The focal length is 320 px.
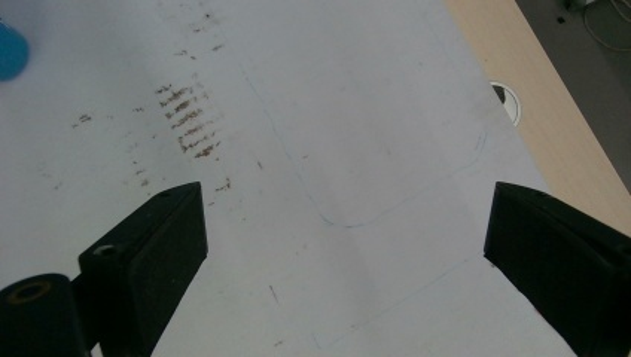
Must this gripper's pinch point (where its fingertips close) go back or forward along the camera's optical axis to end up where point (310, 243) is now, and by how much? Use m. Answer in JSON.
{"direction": "forward", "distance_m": 0.162}

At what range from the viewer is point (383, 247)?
0.920ft

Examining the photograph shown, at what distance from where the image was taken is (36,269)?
25.2cm

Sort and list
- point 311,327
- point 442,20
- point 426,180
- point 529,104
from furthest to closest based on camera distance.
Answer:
point 529,104 > point 442,20 > point 426,180 > point 311,327

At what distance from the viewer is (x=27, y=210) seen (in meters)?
0.257

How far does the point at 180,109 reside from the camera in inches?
10.93

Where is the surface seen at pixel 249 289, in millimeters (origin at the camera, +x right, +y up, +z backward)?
(-54, -91, -265)

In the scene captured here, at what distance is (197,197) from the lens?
0.089m

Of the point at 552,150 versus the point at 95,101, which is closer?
the point at 95,101

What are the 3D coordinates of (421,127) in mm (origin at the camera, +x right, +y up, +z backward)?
(98, 47, -298)

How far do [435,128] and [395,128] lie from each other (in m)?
0.039

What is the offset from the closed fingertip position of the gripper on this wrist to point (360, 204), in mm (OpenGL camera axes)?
(31, -16, -171)

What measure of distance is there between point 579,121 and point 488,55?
119 millimetres

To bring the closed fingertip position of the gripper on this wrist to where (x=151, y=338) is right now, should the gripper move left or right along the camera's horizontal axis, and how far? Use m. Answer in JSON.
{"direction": "left", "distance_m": 0.043}

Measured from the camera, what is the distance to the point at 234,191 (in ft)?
0.898

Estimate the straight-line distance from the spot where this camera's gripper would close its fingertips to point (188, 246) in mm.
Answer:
52

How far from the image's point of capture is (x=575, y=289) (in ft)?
0.208

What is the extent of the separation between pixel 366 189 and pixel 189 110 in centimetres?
16.8

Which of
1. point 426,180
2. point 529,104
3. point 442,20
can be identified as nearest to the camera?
point 426,180

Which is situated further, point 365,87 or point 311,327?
point 365,87

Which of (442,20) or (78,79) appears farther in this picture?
(442,20)

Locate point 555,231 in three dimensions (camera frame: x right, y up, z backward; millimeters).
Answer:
(50, -11, -67)

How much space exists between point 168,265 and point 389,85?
26.9cm

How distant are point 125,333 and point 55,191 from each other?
0.264 meters

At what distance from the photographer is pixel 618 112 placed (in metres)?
1.100

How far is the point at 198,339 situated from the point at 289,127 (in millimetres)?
190

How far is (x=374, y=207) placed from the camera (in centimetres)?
28.4
